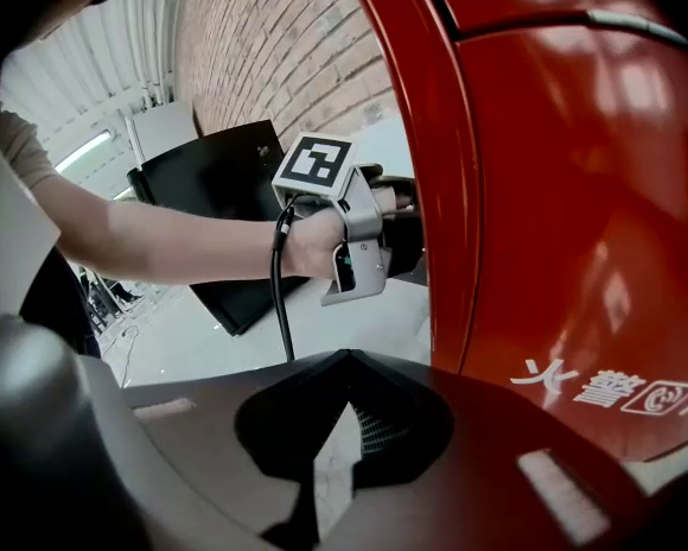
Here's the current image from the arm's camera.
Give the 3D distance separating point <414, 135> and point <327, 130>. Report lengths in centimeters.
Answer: about 43.4 centimeters
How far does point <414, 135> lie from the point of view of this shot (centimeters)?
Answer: about 5.1 centimeters
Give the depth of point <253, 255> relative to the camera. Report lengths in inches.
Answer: about 6.4 inches
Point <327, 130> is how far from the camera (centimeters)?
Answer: about 35.8 centimeters
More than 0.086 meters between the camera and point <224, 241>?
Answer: yes
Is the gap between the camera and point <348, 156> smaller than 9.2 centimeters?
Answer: no
